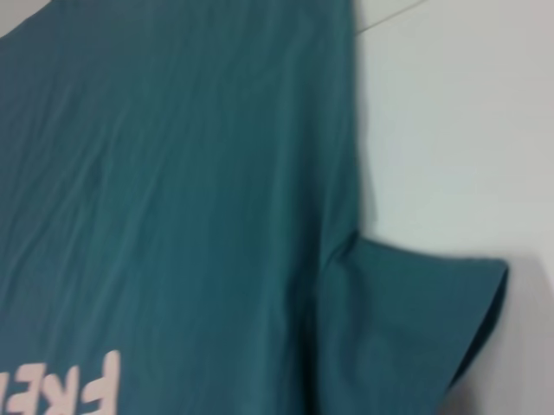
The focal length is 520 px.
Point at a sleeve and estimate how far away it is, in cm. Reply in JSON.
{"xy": [404, 319], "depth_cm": 24.6}
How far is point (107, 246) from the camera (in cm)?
39.0
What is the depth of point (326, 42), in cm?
35.5
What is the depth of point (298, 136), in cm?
33.1
